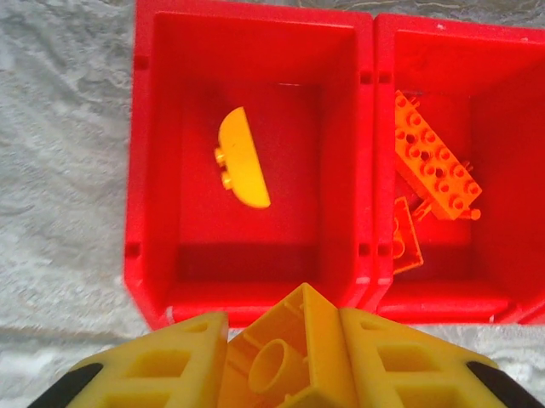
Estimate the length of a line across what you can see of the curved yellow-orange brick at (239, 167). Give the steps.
Real span ≈ 5.8 cm
Opposite edges: (225, 117), (251, 207)
Span in the image = √((251 - 225)² + (207 - 117)²) = 94 px
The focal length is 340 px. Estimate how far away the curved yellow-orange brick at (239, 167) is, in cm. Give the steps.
Distance = focal length · real span / span in the image = 340 · 5.8 / 94 = 21.0 cm
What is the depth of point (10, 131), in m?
0.22
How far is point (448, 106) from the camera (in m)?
0.26
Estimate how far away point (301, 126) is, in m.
0.24
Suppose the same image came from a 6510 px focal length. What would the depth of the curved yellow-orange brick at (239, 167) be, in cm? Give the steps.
Distance = focal length · real span / span in the image = 6510 · 5.8 / 94 = 401.7 cm
